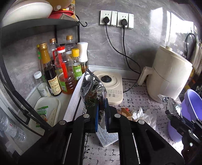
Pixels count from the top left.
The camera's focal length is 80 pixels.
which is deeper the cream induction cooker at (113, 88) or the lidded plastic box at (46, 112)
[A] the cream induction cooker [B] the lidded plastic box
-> [A]
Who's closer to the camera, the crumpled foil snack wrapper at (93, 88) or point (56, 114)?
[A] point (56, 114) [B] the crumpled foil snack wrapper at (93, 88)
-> [B]
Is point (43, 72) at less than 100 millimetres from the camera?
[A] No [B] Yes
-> [A]
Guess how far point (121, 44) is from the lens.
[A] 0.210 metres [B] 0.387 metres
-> [B]
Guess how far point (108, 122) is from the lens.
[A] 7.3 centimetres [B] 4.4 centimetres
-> [A]
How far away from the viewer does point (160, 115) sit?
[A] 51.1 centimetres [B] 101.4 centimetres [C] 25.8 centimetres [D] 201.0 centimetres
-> [C]
